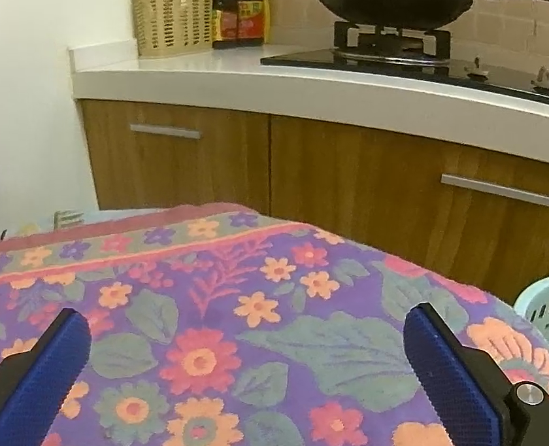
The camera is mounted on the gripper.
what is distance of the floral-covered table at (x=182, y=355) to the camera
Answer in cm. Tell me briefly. Looks like 22.7 centimetres.
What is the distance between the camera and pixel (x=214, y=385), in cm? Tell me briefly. The depth is 20.7 centimetres.
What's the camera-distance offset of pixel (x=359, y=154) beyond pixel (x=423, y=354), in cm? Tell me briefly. Looks like 38.0 centimetres.
